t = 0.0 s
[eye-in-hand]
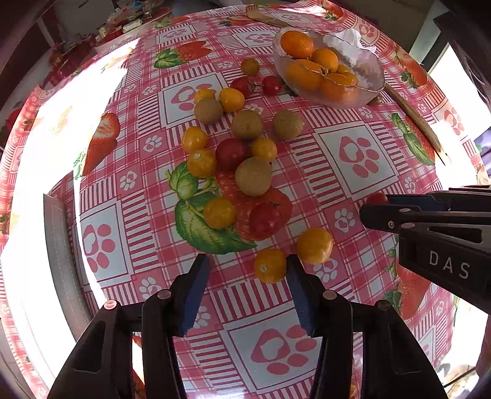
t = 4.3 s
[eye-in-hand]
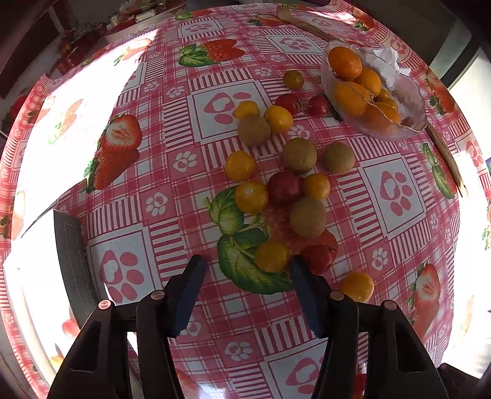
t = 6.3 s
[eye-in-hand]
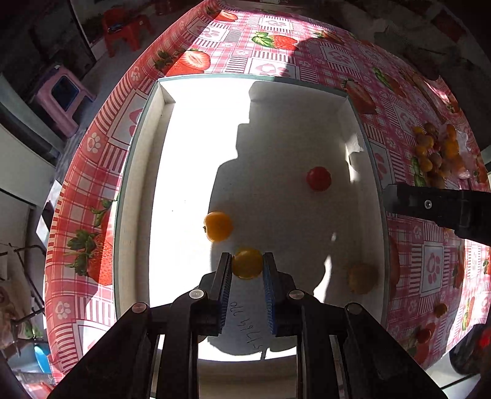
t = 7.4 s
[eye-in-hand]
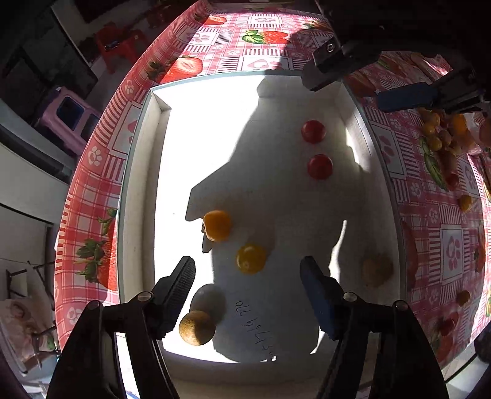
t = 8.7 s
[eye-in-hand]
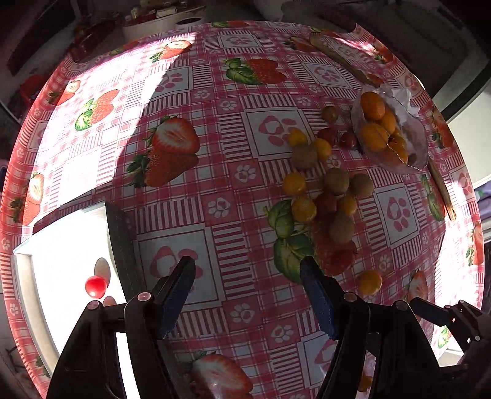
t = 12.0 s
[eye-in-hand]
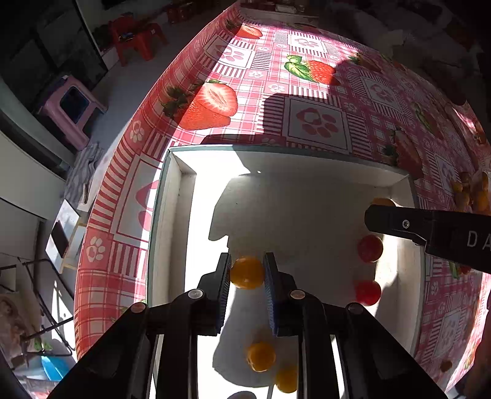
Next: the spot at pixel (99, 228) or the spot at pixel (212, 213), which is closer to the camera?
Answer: the spot at pixel (99, 228)
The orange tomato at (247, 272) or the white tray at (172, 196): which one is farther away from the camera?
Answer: the white tray
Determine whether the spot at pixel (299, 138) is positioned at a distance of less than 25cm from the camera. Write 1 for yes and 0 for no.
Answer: 1
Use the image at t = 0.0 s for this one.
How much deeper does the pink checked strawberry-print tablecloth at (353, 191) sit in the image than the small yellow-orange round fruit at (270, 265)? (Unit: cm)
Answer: 3.1cm
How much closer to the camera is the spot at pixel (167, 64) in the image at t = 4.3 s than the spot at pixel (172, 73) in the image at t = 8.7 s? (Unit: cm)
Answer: 3.3cm
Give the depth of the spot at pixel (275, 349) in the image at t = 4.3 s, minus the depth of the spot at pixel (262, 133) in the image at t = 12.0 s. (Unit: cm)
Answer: -6.4cm
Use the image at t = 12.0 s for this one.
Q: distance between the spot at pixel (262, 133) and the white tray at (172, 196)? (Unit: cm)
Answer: 10.4cm
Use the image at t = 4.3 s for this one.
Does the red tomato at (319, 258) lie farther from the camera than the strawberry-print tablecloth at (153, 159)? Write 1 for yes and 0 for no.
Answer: 0
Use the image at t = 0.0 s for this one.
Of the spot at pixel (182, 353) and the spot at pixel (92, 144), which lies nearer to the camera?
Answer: the spot at pixel (182, 353)
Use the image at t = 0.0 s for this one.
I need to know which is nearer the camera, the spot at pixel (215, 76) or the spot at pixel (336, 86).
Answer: the spot at pixel (336, 86)
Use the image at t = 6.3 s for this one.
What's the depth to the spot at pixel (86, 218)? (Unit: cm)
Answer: 12.2cm
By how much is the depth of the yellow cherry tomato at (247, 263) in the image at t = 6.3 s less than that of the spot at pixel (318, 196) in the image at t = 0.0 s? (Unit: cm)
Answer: 2.2cm
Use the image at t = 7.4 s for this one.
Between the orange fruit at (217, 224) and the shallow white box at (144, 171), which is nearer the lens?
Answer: the orange fruit
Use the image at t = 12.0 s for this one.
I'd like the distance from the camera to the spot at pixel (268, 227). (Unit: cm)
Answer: 14.1cm
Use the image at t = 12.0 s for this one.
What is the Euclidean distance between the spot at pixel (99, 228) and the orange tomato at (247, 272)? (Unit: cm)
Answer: 10.5cm
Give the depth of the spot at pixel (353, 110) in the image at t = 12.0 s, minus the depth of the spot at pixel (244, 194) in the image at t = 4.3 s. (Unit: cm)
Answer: 7.3cm
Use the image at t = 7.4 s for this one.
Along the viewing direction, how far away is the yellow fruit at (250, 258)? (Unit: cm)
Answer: 12.4cm
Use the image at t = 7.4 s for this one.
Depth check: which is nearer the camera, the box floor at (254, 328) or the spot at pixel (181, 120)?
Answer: the box floor at (254, 328)
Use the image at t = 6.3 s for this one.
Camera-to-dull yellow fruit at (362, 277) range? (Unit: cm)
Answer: 12.8cm
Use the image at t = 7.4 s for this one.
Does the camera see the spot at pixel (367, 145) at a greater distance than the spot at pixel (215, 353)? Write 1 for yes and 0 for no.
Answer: 1
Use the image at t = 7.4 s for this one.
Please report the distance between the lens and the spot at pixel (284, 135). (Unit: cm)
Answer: 16.5cm
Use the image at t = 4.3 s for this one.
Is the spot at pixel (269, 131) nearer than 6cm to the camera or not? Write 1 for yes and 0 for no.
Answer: 0
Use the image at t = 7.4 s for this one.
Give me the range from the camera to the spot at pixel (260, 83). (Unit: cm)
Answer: 16.4cm
